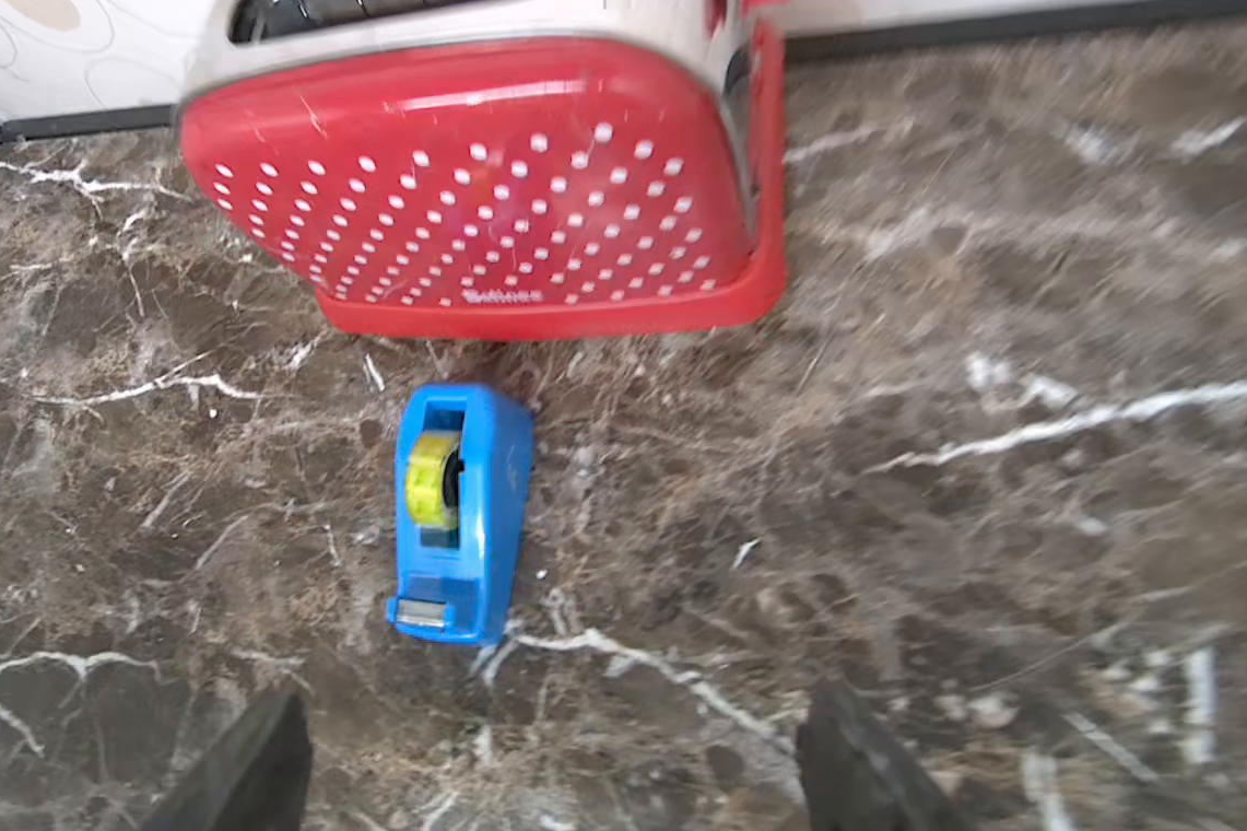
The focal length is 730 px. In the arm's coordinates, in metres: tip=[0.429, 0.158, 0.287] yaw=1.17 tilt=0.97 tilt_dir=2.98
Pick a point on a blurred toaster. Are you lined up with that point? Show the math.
Blurred toaster: at (493, 183)
Where the gripper would land if lowered straight down: (746, 714)
Error right in the picture ≈ -0.066 m
Error up in the picture ≈ 0.173 m
Picture right, in the arm's axes = (cos(yaw), sin(yaw)) = (cos(1.17), sin(1.17)) = (0.390, 0.921)
Picture up, in the arm's axes = (-sin(yaw), cos(yaw)) = (-0.921, 0.390)
Move = error right × picture right + error up × picture up = -0.066 × (0.390, 0.921) + 0.173 × (-0.921, 0.390) = (-0.185, 0.007) m
Target = tip + move = (0.429, 0.158) + (-0.185, 0.007) = (0.244, 0.165) m
Length of the move = √((-0.185)² + 0.007²) = 0.185 m
Lined up (within 0.02 m)? 0.185 ≥ 0.02, so no
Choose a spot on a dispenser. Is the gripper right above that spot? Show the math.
Dispenser: at (457, 521)
Where the gripper would land if lowered straight down: (746, 714)
Error right in the picture ≈ -0.126 m
Error up in the picture ≈ 0.077 m
Picture right, in the arm's axes = (cos(yaw), sin(yaw)) = (cos(1.17), sin(1.17)) = (0.390, 0.921)
Picture up, in the arm's axes = (-sin(yaw), cos(yaw)) = (-0.921, 0.390)
Move = error right × picture right + error up × picture up = -0.126 × (0.390, 0.921) + 0.077 × (-0.921, 0.390) = (-0.120, -0.086) m
Target = tip + move = (0.429, 0.158) + (-0.120, -0.086) = (0.309, 0.072) m
Length of the move = √((-0.120)² + (-0.086)²) = 0.148 m
Lined up (within 0.02 m)? 0.148 ≥ 0.02, so no
